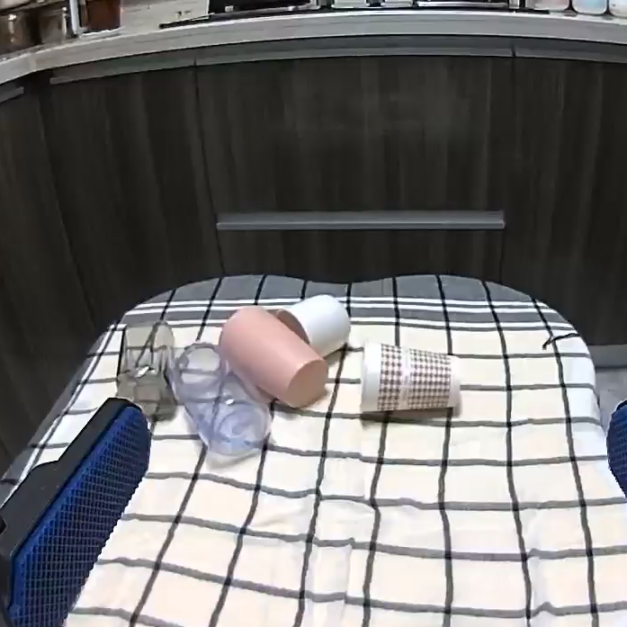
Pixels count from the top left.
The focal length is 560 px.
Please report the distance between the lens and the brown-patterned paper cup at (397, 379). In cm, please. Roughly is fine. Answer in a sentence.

The brown-patterned paper cup at (397, 379) sits 51 cm from the camera.

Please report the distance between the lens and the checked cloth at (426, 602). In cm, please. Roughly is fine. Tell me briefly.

The checked cloth at (426, 602) sits 34 cm from the camera.

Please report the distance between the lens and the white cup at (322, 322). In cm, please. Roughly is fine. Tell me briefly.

The white cup at (322, 322) sits 59 cm from the camera.

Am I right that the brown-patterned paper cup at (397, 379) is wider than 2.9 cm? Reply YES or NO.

YES

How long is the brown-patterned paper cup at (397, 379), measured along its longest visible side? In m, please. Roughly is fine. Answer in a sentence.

The longest side of the brown-patterned paper cup at (397, 379) is approximately 0.09 m.

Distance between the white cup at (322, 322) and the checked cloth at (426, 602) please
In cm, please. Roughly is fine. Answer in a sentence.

The actual distance between the white cup at (322, 322) and the checked cloth at (426, 602) is close to 32 cm.

